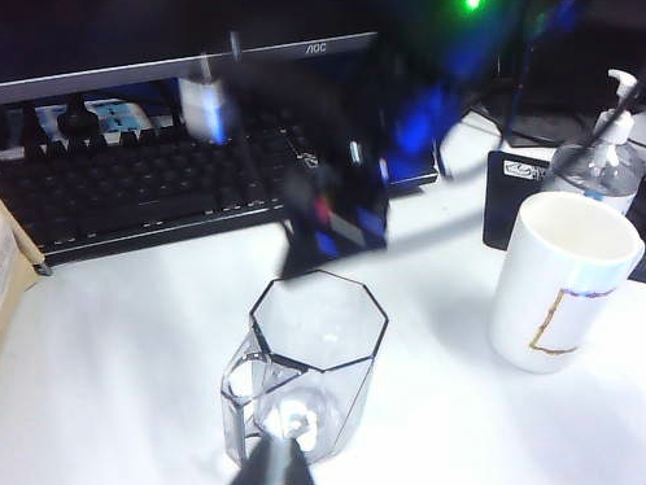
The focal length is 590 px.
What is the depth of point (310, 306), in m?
0.368
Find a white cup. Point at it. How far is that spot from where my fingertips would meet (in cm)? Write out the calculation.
Where the fingertips would meet: pixel (279, 446), depth ≈ 9.5 cm
White cup: pixel (559, 282), depth ≈ 40.1 cm
Ahead = object depth - fingertip depth = 40.1 - 9.5 = 30.6 cm
Right of the fingertips ≈ 16.1 cm
Down from the fingertips ≈ 1.1 cm
Total distance = √(ahead² + right² + down²) = √(30.6² + 16.1² + 1.1²) = 34.6 cm
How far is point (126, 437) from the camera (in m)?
0.378
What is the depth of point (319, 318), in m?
0.372
